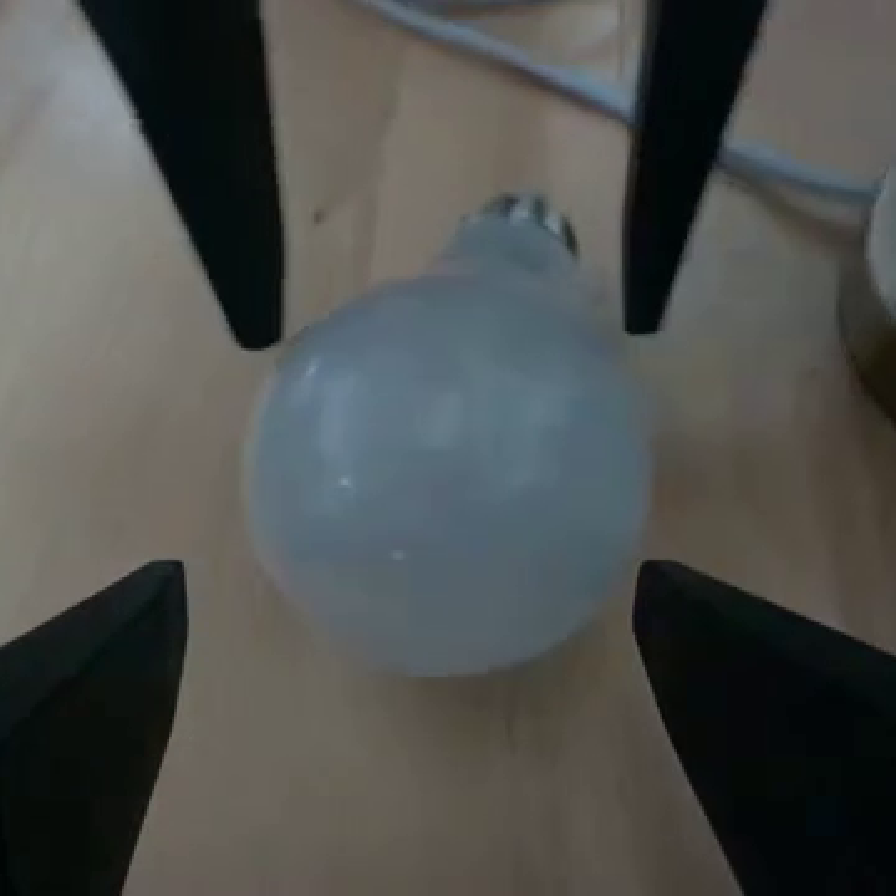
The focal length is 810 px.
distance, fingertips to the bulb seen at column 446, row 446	1.0 in
